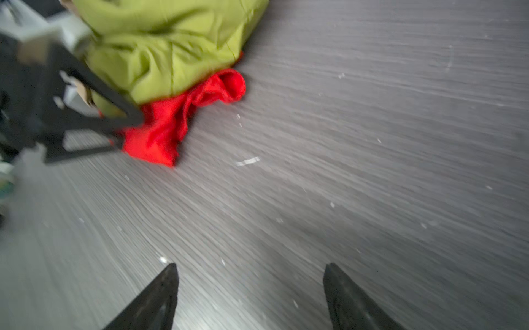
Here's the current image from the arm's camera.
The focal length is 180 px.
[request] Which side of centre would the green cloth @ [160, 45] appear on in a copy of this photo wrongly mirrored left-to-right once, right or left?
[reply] right
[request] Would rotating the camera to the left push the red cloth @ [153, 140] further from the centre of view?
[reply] no
